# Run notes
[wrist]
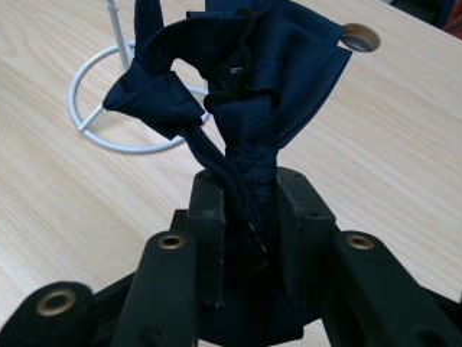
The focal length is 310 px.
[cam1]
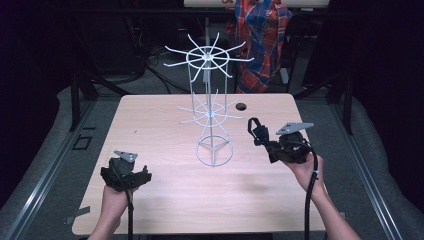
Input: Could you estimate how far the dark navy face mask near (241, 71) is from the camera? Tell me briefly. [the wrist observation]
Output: Estimated at 0.088 meters.
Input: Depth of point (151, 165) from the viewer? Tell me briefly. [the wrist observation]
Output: I'd estimate 0.266 meters.
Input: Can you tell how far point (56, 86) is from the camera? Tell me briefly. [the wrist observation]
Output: It's about 0.295 meters away.
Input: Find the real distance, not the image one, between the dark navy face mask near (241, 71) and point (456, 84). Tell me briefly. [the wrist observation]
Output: Estimated: 0.361 meters.
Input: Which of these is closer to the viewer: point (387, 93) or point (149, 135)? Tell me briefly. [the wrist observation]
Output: Point (149, 135) is closest.
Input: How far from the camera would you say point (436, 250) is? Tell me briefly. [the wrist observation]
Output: Its depth is about 0.260 meters.
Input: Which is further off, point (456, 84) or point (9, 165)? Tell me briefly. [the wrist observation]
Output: Point (456, 84).
